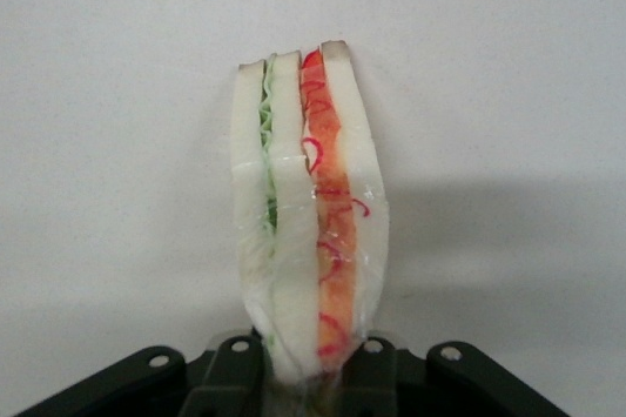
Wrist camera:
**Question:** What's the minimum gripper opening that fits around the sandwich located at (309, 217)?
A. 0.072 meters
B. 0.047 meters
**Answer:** B

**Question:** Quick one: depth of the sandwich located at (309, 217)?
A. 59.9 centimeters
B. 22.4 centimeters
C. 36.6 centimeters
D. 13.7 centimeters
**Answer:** D

